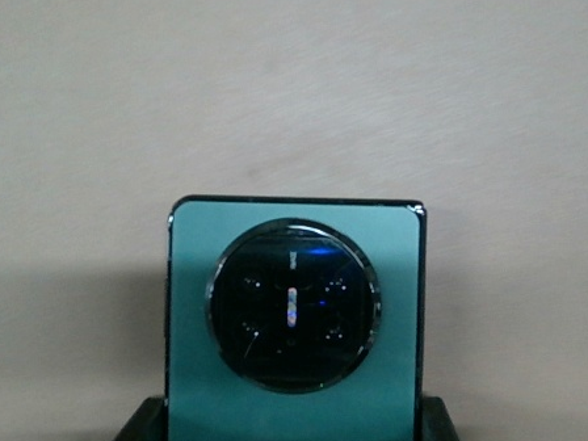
Input: How far does the camera sit from the green phone seen at (294,431)? (in inches)
Output: 5.2 inches
Input: How much distance separates the camera from the point at (469,154)? (in inches)
Output: 5.9 inches
Input: Depth of the point at (457,264) from the viewer? (in inches)
Output: 5.9 inches
Input: The point at (301,298) is how far from the camera? (in inches)
Output: 5.0 inches
Input: Can you tell how far the point at (499,124) is from the camera? (in inches)
Output: 5.9 inches
Input: Is the point at (313,278) at less than 7 inches from the camera? True or false?
Output: true
Input: How far does the point at (457,264) sit from the green phone seen at (294,431)? (in inches)
Output: 2.6 inches
